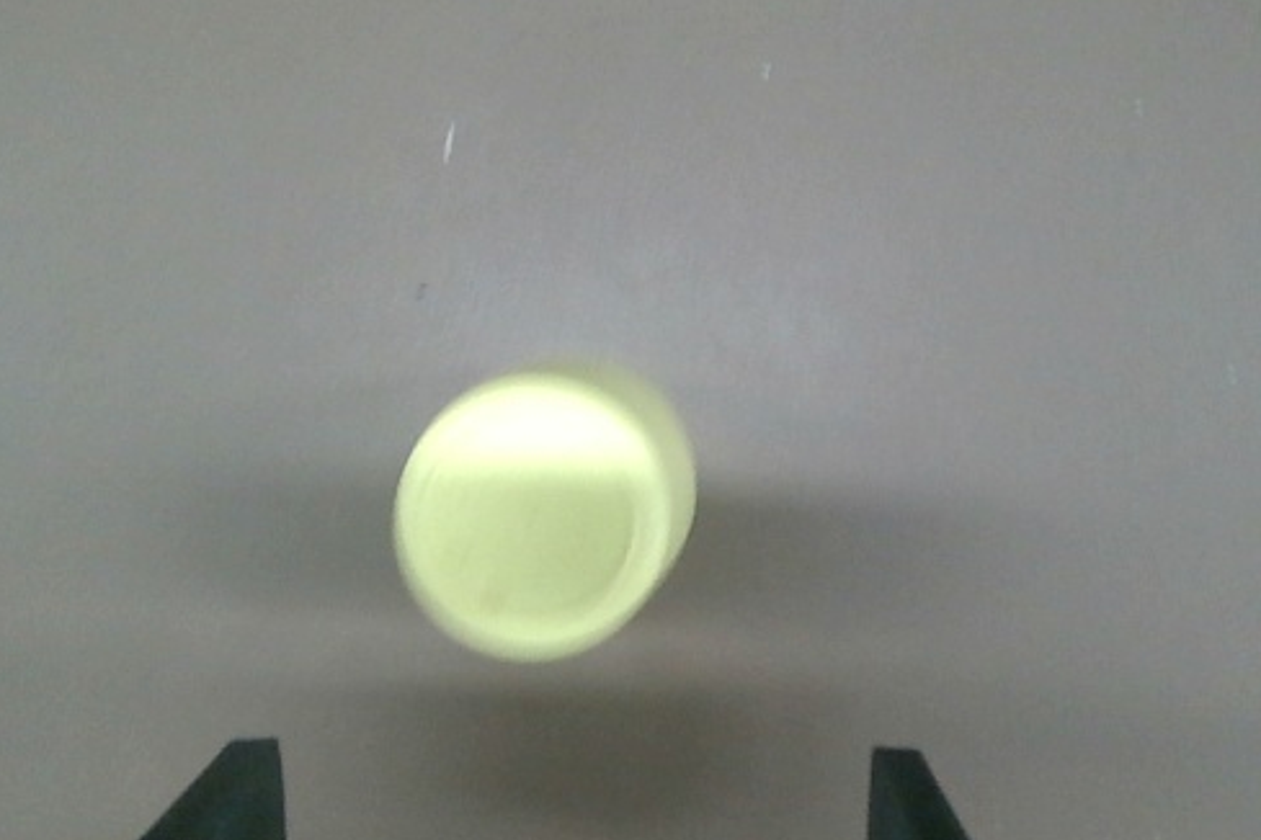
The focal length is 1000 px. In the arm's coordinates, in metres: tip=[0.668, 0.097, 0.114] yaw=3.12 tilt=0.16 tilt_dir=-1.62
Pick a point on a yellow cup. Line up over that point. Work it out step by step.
Yellow cup: pixel (545, 506)
Spot straight below the gripper: (607, 640)
Offset right in the image ≈ -0.009 m
Offset up in the image ≈ 0.042 m
Image right, in the arm's axes = (cos(yaw), sin(yaw)) = (cos(3.12), sin(3.12)) = (-1.000, 0.022)
Image up, in the arm's axes = (-sin(yaw), cos(yaw)) = (-0.022, -1.000)
Move = offset right × image right + offset up × image up = -0.009 × (-1.000, 0.022) + 0.042 × (-0.022, -1.000) = (0.008, -0.042) m
New position = tip + move = (0.668, 0.097) + (0.008, -0.042) = (0.676, 0.055) m
Length of the move = √(0.008² + (-0.042)²) = 0.043 m
Lined up before the move (within 0.02 m)? 0.043 ≥ 0.02, so no
